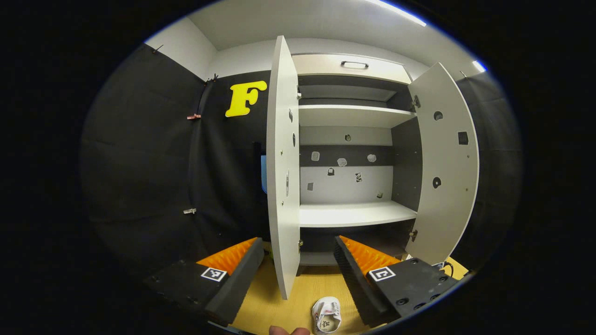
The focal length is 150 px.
Question: How far off is the drawer at (351, 67) from whoever took this picture?
a) 29.7 centimeters b) 42.1 centimeters c) 59.7 centimeters
Answer: b)

Question: How far off is pixel (309, 113) from whoever took this picture?
a) 23.8 centimeters b) 52.3 centimeters
Answer: b)

Question: How far off is pixel (221, 108) from whoever took this picture?
a) 85.9 centimeters b) 189.9 centimeters c) 282.5 centimeters d) 127.7 centimeters
Answer: a)

Question: How far off is pixel (406, 81) from whoever took this picture?
a) 116.8 centimeters b) 67.4 centimeters c) 38.9 centimeters
Answer: c)

Question: How far off is pixel (379, 165) from whoever took this picture?
a) 122.5 centimeters b) 69.3 centimeters c) 383.2 centimeters d) 216.7 centimeters
Answer: b)

Question: How far off is pixel (224, 136) from whoever took this picture?
a) 28.3 centimeters b) 85.8 centimeters c) 149.5 centimeters d) 49.3 centimeters
Answer: b)

Question: In this image, is pixel (353, 70) over 20 centimeters away from the camera?
a) No b) Yes
Answer: b)

